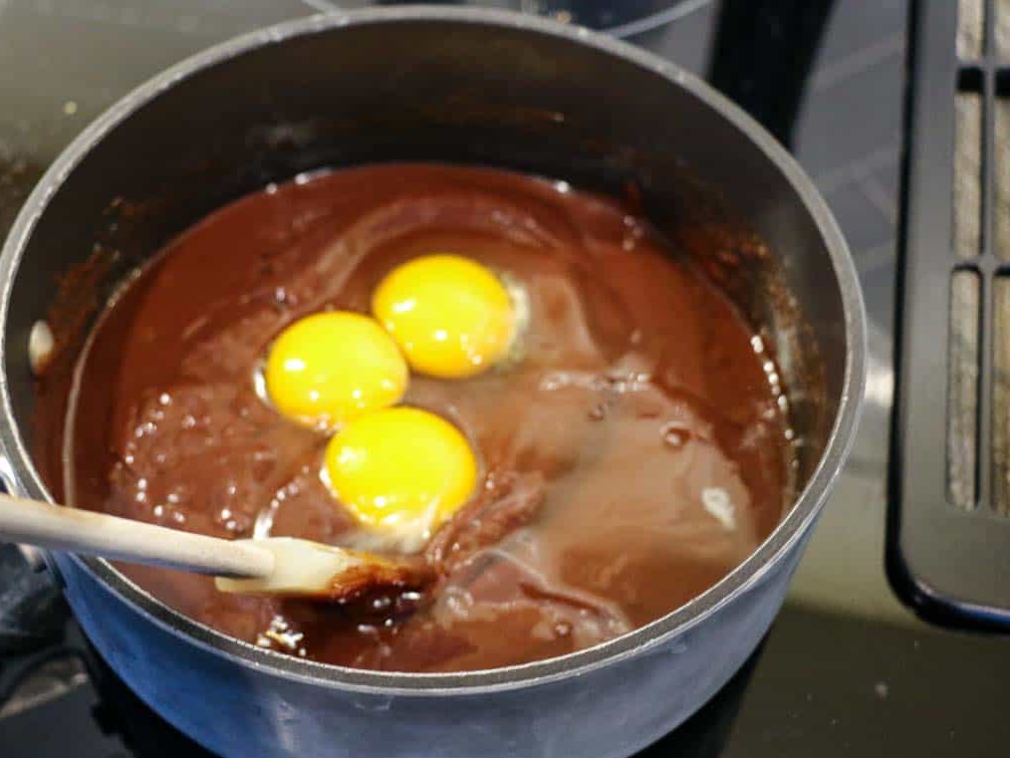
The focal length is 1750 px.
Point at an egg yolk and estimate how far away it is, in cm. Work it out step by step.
Pixel: (400, 474)
Opposite edges: (325, 461), (473, 486)
Size in pixels = √((473 - 325)² + (486 - 461)²) = 150 px
True size ≈ 3.9 cm
Depth = focal length × true size / size in pixels = 1750 × 3.9 / 150 = 45.5 cm
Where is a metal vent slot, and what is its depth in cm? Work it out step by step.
Pixel: (963, 384)
Opposite edges: (961, 507), (966, 268)
Size in pixels = √((966 - 961)² + (507 - 268)²) = 239 px
True size ≈ 6.5 cm
Depth = focal length × true size / size in pixels = 1750 × 6.5 / 239 = 47.6 cm
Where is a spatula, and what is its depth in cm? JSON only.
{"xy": [160, 545], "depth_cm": 34.0}
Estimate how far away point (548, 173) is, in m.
0.526
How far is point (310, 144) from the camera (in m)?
0.517
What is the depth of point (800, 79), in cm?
53.3
